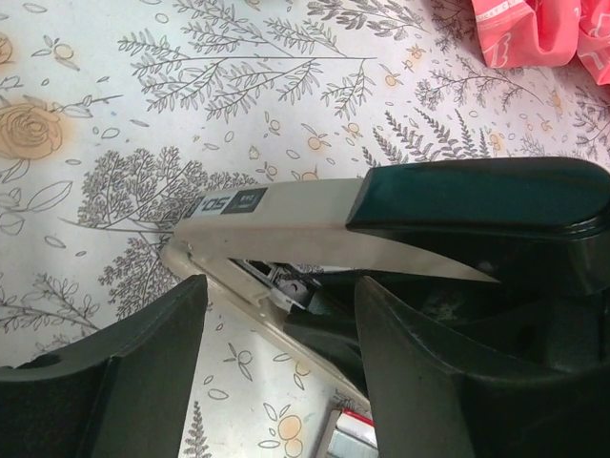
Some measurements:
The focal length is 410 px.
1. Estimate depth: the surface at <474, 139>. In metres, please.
0.321 meters
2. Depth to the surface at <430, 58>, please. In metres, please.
0.318 meters
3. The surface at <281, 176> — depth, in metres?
0.230 meters
